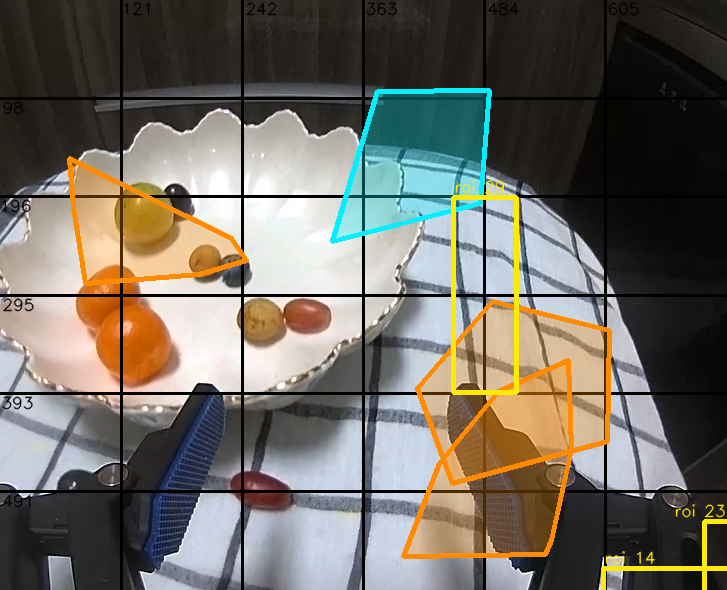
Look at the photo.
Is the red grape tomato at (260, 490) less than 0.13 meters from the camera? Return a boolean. False
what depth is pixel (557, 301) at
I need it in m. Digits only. 0.293
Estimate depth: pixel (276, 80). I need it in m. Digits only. 0.681
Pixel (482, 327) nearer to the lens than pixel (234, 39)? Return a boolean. True
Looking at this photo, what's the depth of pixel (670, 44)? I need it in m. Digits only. 0.413
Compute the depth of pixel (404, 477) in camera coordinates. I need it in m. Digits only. 0.208
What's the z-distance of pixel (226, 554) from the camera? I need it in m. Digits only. 0.173
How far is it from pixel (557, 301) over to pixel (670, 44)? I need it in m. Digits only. 0.479
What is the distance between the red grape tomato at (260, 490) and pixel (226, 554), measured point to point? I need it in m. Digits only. 0.039
